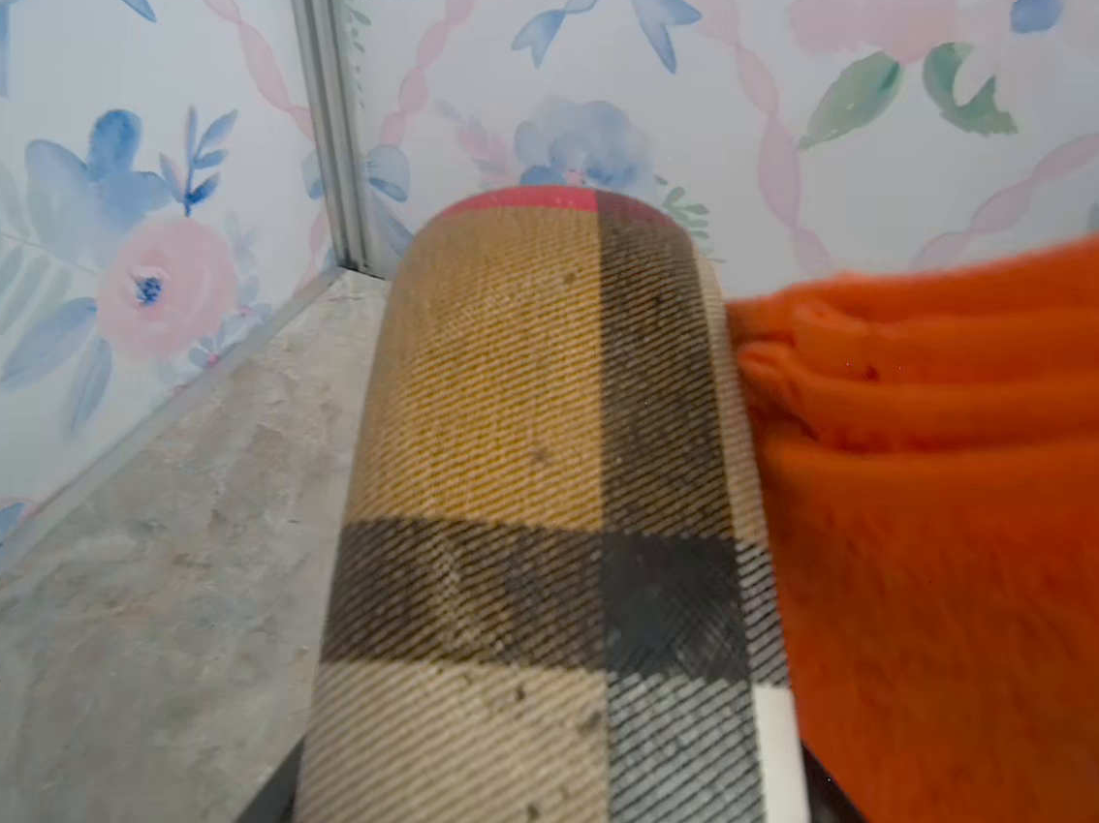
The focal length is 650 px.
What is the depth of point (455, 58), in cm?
63.1
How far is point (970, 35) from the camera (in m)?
0.477
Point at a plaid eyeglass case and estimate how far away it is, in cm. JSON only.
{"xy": [550, 791], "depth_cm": 6.8}
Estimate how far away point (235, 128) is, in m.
0.610
